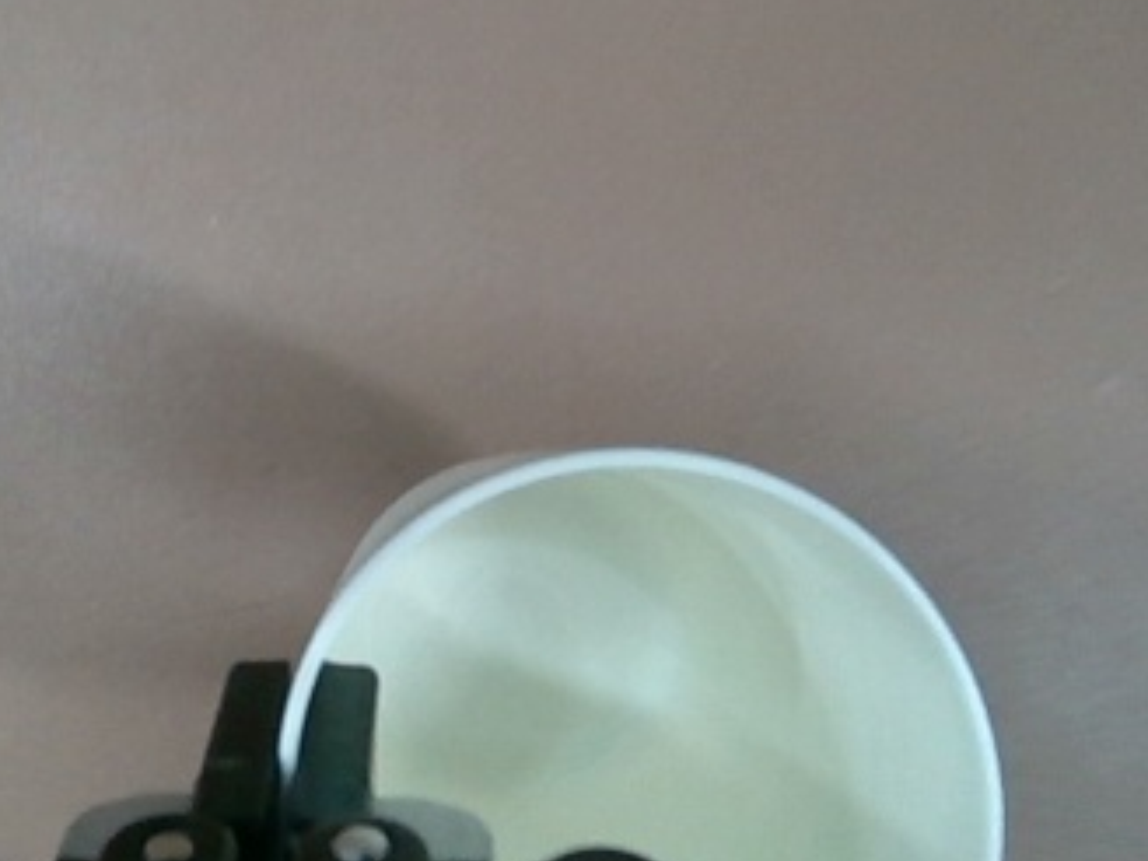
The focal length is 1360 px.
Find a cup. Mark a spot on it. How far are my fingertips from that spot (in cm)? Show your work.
Where the fingertips would meet: pixel (297, 794), depth ≈ 16.4 cm
Cup: pixel (656, 652), depth ≈ 20.8 cm
Forward = object depth - fingertip depth = 20.8 - 16.4 = 4.4 cm
Right of the fingertips ≈ 5.2 cm
Down from the fingertips ≈ -0.5 cm
Straight-line distance = sqrt(forward^2 + right^2 + down^2) = sqrt(4.4^2 + 5.2^2 + (-0.5)^2) = 6.8 cm
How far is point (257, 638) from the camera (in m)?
0.252
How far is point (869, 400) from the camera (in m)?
0.261
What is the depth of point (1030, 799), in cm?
25.9
